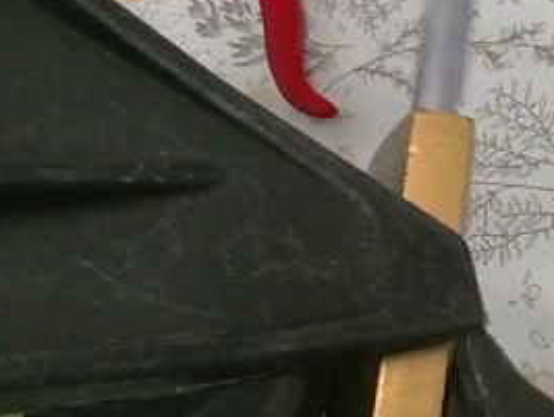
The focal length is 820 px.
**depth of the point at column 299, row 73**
Approx. 0.39 m

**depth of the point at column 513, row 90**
Approx. 0.34 m

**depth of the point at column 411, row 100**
Approx. 0.37 m

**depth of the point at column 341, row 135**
Approx. 0.39 m

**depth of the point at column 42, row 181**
Approx. 0.09 m

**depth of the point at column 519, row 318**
Approx. 0.32 m

